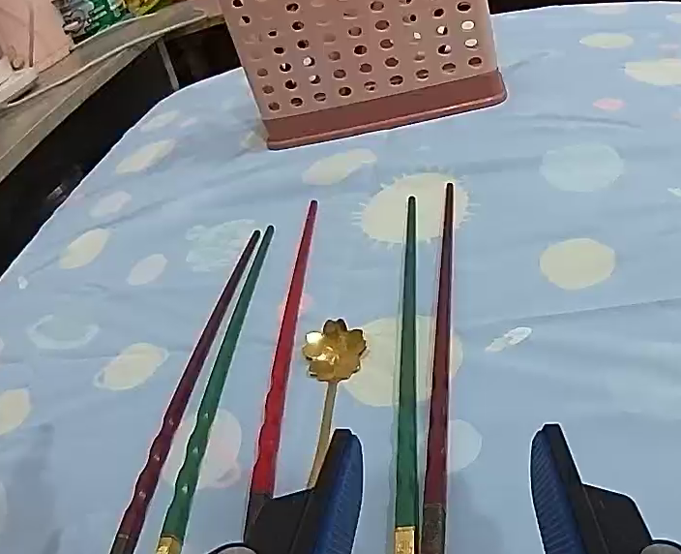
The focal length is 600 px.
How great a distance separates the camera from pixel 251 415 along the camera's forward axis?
0.253m

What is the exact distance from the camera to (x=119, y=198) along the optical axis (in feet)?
1.578

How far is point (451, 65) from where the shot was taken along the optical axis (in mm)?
401

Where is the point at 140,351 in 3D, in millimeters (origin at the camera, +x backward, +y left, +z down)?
(-312, 110, 39)

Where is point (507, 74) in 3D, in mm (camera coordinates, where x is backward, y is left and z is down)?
(-444, -128, -162)

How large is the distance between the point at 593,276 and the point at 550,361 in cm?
5.3

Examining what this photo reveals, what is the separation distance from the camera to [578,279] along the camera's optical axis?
252 mm

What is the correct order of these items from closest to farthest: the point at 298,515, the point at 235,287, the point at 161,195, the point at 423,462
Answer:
the point at 298,515 → the point at 423,462 → the point at 235,287 → the point at 161,195

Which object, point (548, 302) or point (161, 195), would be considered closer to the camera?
point (548, 302)

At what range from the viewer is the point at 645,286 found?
0.235 meters

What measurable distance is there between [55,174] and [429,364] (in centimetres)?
69.9

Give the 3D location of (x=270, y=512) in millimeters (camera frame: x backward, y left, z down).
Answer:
(-93, 13, 38)

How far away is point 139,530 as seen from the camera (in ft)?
0.725

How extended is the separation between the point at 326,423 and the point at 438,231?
12.4 cm

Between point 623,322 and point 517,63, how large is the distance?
0.305 m

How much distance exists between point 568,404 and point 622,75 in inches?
12.06

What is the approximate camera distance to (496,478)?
0.193 meters

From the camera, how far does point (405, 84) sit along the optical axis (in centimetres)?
40.9

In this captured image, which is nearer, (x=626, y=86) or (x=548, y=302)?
(x=548, y=302)

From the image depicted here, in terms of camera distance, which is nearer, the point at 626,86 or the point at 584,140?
the point at 584,140

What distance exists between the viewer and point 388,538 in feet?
0.620

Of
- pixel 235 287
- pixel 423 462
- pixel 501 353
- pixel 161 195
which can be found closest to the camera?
pixel 423 462

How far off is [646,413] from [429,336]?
0.098 m
